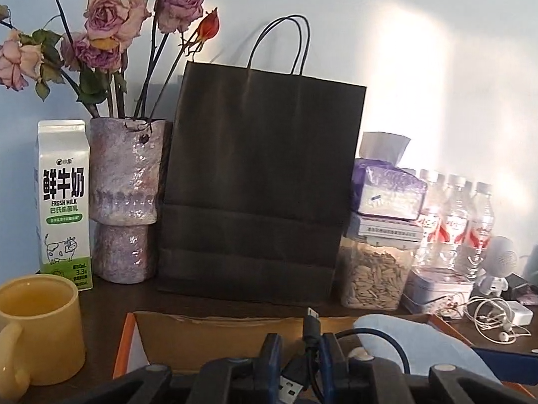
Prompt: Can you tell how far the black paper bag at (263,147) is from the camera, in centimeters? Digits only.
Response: 49.2

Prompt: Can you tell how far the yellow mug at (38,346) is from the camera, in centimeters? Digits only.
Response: 26.1

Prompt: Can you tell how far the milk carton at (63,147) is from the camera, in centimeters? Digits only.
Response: 39.2

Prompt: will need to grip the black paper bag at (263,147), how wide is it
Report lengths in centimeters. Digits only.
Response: 25.0

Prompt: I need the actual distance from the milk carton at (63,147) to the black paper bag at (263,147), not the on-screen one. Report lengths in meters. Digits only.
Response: 0.270

